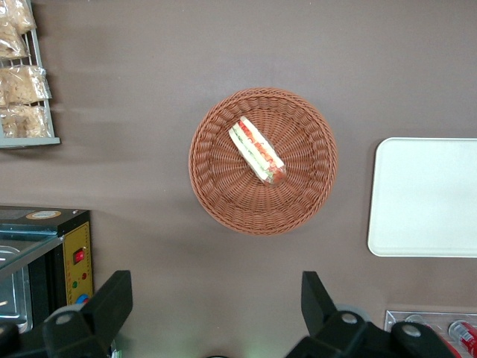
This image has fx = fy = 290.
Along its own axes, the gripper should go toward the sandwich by 4.5 cm right and 4.7 cm up.
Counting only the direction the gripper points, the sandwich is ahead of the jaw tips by 37.3 cm.
